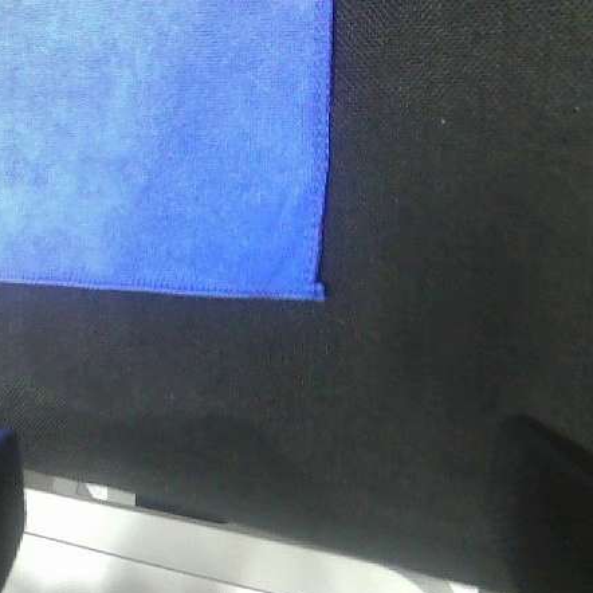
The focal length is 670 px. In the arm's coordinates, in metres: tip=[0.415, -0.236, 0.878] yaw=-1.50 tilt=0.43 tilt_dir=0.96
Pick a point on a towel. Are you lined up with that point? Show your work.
Towel: at (95, 144)
Where the gripper would land: (361, 355)
Error right in the image ≈ -0.108 m
Error up in the image ≈ 0.078 m
Image right, in the arm's axes = (cos(yaw), sin(yaw)) = (cos(-1.50), sin(-1.50)) = (0.071, -0.997)
Image up, in the arm's axes = (-sin(yaw), cos(yaw)) = (0.997, 0.071)
Move = error right · image right + error up · image up = -0.108 · (0.071, -0.997) + 0.078 · (0.997, 0.071) = (0.070, 0.113) m
New position = tip + move = (0.415, -0.236) + (0.070, 0.113) = (0.485, -0.123) m
Length of the move = √(0.070² + 0.113²) = 0.133 m
Lined up (within 0.02 m)? 0.133 ≥ 0.02, so no
